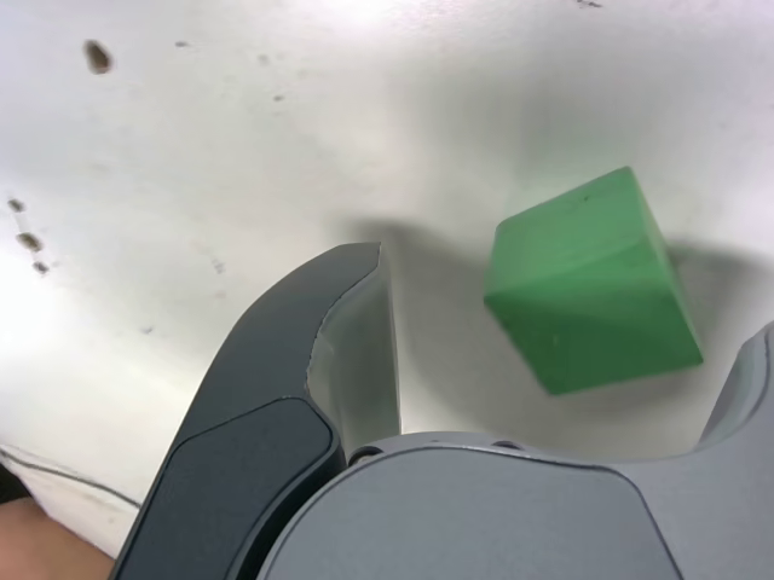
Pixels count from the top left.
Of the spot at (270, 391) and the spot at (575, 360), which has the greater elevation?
The spot at (270, 391)
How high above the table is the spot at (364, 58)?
0.0 centimetres
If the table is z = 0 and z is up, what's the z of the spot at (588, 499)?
10.2 centimetres
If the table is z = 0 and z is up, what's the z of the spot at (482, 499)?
10.5 centimetres
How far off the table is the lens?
13.4 centimetres
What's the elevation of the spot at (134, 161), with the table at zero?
0.0 centimetres
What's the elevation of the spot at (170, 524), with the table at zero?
11.5 centimetres
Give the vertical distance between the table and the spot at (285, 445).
10.1 centimetres
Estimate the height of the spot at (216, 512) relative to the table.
11.2 centimetres
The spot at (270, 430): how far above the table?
9.9 centimetres
